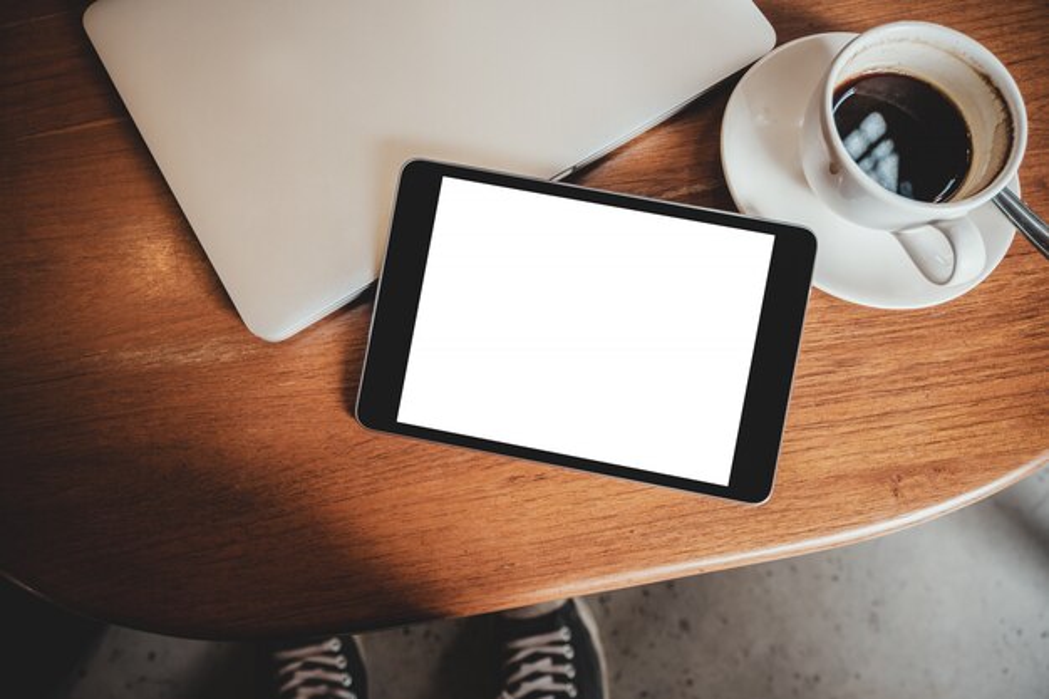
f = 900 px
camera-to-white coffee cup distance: 40.8 centimetres
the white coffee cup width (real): 10.0 centimetres
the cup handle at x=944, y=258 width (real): 3.9 centimetres
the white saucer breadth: 14.1 centimetres
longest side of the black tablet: 19.5 centimetres
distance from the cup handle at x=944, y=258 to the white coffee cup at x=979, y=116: 6.7 centimetres
